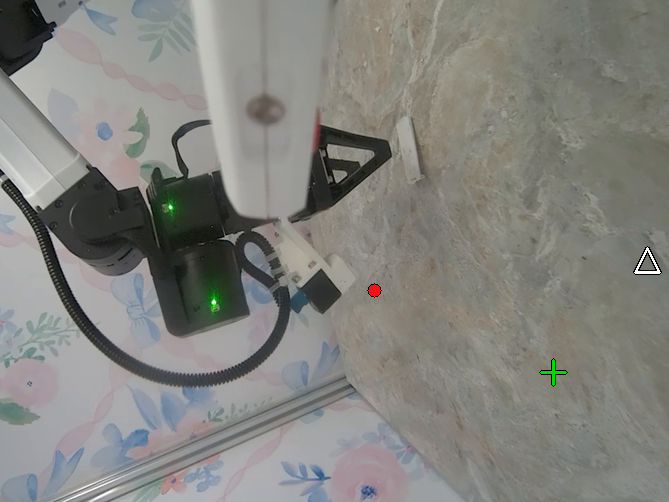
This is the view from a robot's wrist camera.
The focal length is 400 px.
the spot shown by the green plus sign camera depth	35 cm
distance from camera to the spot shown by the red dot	60 cm
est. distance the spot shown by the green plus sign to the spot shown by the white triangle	12 cm
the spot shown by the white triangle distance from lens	26 cm
